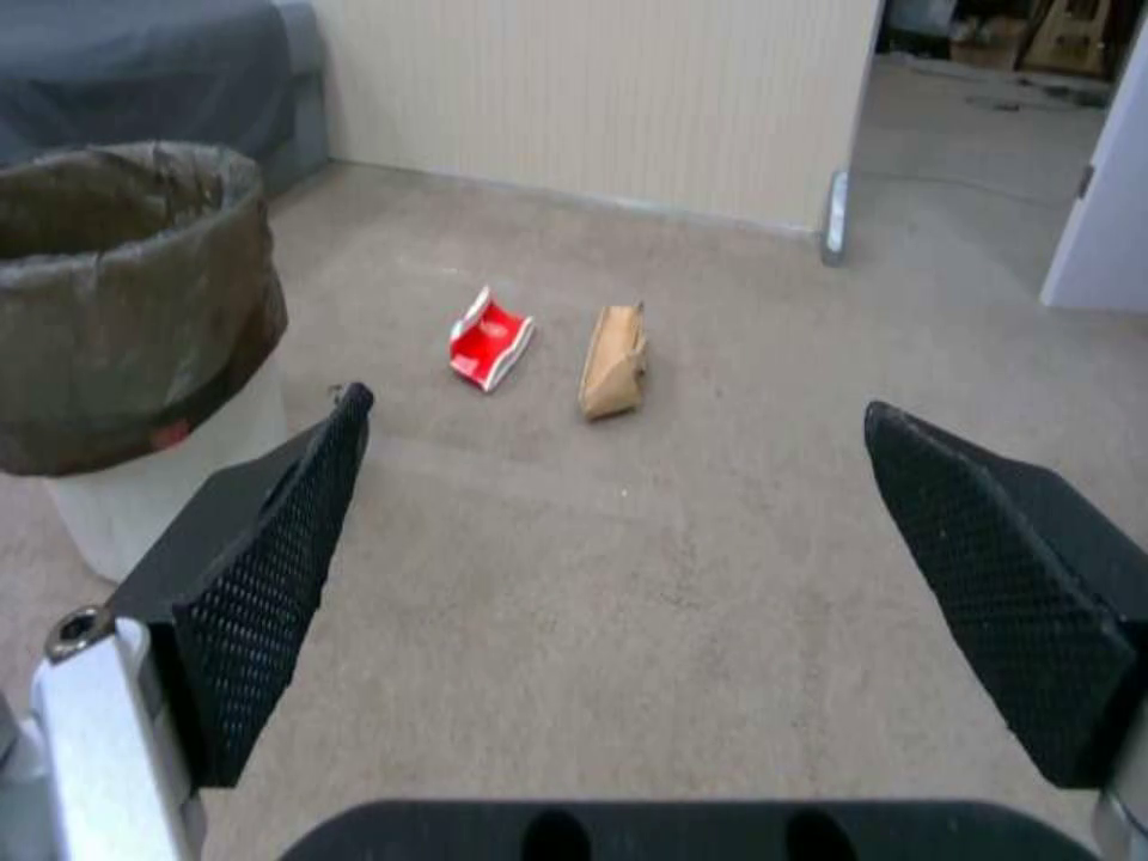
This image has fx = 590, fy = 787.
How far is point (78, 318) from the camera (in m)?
0.417
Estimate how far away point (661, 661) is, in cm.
53.8
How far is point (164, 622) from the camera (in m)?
0.067
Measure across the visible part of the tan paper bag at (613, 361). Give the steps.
Actual size ≈ 8.7 cm
Opposite edges: (586, 358), (644, 365)
Size in the image = √((644 - 586)² + (365 - 358)²) = 58 px
